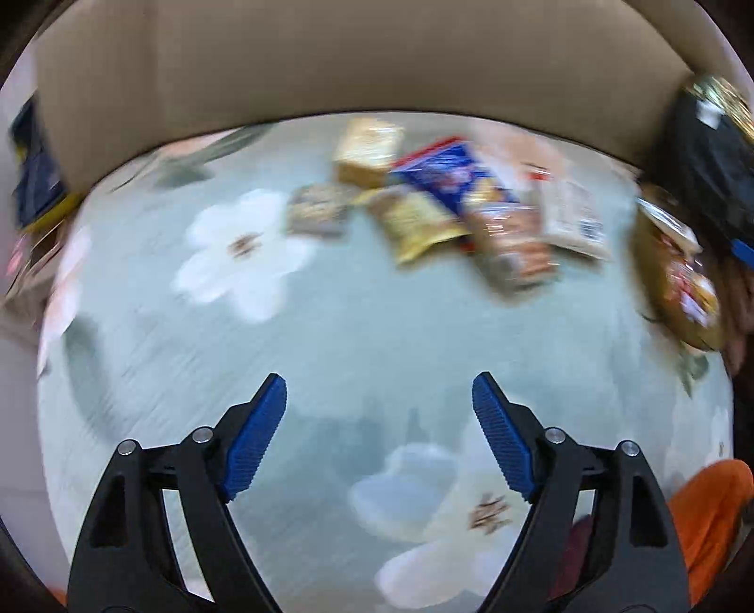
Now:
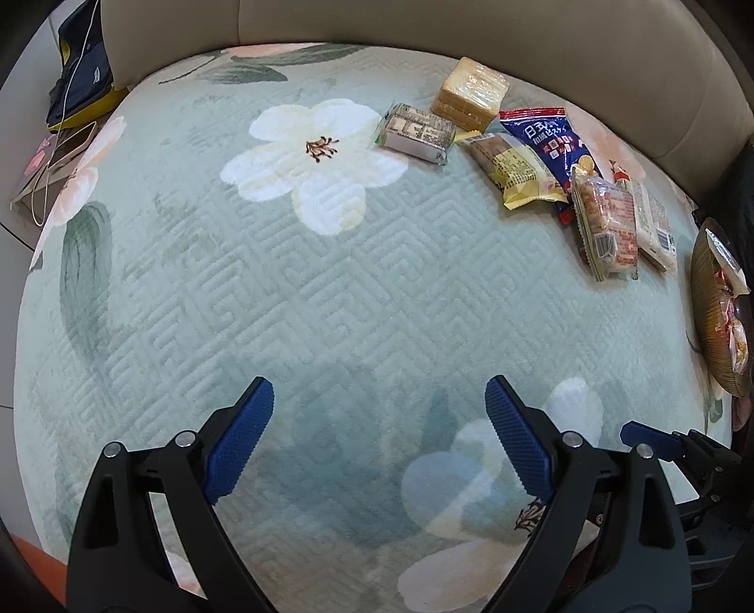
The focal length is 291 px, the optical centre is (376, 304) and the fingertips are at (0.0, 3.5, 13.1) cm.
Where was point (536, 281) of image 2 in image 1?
[444, 317]
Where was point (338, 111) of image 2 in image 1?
[256, 203]
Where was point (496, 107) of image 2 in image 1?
[391, 160]
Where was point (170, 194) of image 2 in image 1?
[141, 305]
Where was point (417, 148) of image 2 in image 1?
[321, 227]
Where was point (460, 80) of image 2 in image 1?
[353, 145]
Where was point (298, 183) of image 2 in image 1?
[233, 281]
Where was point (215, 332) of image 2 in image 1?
[196, 410]
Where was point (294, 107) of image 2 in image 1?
[221, 207]
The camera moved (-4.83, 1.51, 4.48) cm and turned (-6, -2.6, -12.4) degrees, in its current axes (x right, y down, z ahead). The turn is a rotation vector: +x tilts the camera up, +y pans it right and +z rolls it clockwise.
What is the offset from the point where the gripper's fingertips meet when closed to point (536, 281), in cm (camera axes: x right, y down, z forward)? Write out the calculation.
Match in image 1: (444, 317)
Lens distortion: too large to triangulate
Depth by eye ≈ 18.2 cm
Right of the camera ≈ 11.3 cm
Down from the camera ≈ -1.6 cm
From the fingertips = (right, down, depth) - fingertips = (11.3, -1.6, 18.2) - (0.0, 3.5, 13.1) = (11.3, -5.1, 5.1) cm
If I closed now, would that point be between the fingertips? no
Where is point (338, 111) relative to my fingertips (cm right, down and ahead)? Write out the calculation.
Match in image 1: (256, 203)
Lens distortion: too large to triangulate
Depth by eye ≈ 20.6 cm
Right of the camera ≈ -3.2 cm
Down from the camera ≈ -16.3 cm
From the fingertips = (right, down, depth) - fingertips = (-3.2, -16.3, 20.6) - (0.0, 3.5, 13.1) = (-3.2, -19.8, 7.5) cm
If I closed now, would that point be between the fingertips? no
